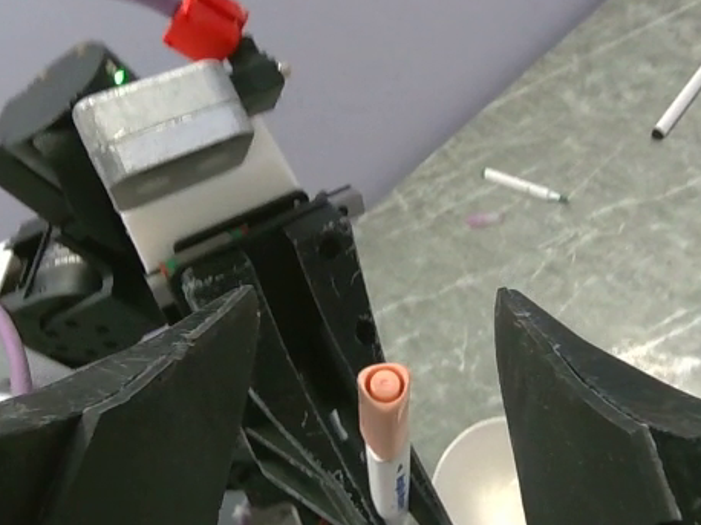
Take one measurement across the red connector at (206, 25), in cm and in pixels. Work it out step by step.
Physical span ≈ 1.9 cm
Edge pixels: (178, 10), (237, 42)
Span in the image = √((237 - 178)² + (42 - 10)²) = 67 px
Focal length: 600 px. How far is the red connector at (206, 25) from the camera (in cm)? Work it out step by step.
Depth = focal length × physical span / span in the image = 600 × 1.9 / 67 = 17.0 cm
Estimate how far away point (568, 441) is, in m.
0.08
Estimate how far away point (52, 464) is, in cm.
6.2
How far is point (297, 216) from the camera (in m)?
0.20
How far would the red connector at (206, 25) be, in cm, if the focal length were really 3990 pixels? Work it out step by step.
Depth = focal length × physical span / span in the image = 3990 × 1.9 / 67 = 113.1 cm
